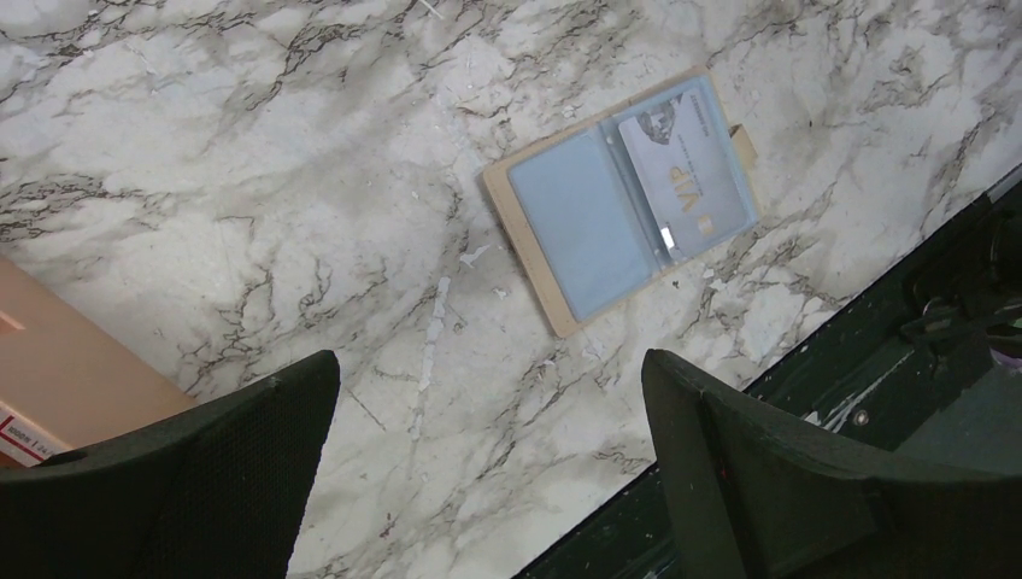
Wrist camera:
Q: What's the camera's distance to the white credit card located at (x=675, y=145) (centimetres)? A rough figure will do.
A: 30 cm
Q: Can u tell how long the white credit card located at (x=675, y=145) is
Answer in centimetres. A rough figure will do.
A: 9 cm
